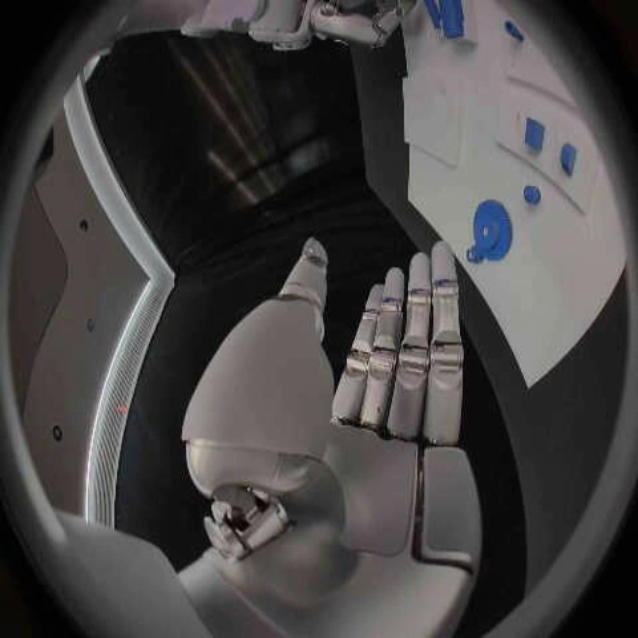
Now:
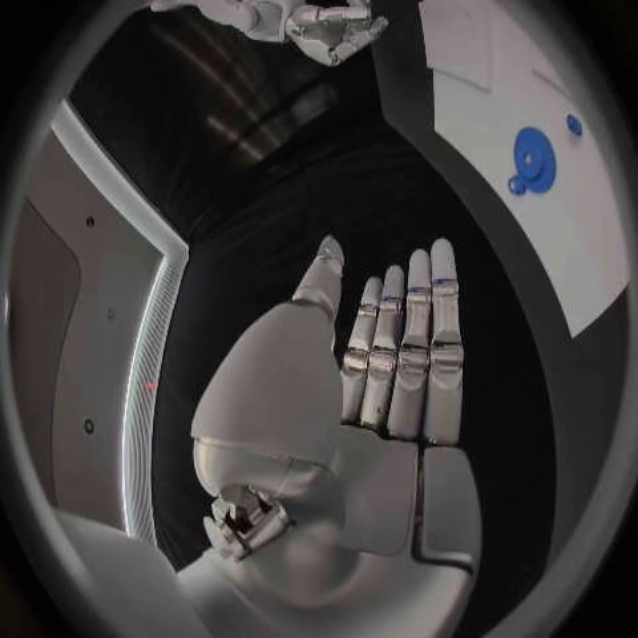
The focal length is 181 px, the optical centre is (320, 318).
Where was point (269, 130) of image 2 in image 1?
[265, 176]
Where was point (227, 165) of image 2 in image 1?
[221, 203]
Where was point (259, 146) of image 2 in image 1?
[255, 190]
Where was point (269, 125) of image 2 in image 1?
[265, 171]
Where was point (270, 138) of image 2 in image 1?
[265, 184]
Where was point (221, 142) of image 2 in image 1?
[219, 179]
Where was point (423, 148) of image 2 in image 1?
[398, 214]
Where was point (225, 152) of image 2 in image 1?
[222, 189]
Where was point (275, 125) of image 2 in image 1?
[271, 172]
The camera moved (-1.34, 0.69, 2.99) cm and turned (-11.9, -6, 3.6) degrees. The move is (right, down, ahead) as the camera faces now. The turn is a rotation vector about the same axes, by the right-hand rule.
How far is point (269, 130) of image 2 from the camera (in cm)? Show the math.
Same point in image 1: (265, 176)
Lens distortion: too large to triangulate
Estimated depth ≈ 96.0 cm
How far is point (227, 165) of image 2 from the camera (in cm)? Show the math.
Same point in image 1: (221, 203)
Lens distortion: too large to triangulate
Estimated depth ≈ 112.8 cm
